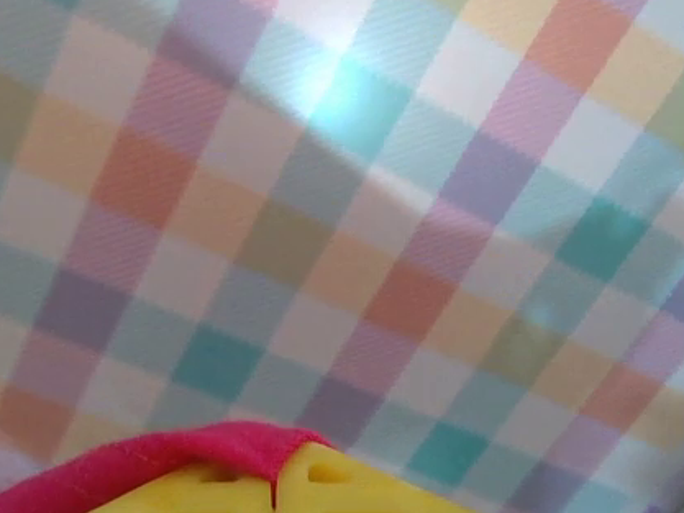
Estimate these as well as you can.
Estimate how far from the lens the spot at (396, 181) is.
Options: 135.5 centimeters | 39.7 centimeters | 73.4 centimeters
73.4 centimeters

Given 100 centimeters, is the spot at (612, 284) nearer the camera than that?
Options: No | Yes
Yes

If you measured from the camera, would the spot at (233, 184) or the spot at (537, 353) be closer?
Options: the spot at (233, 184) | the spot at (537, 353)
the spot at (233, 184)

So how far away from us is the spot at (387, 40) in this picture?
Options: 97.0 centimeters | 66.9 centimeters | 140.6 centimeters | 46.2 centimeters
66.9 centimeters

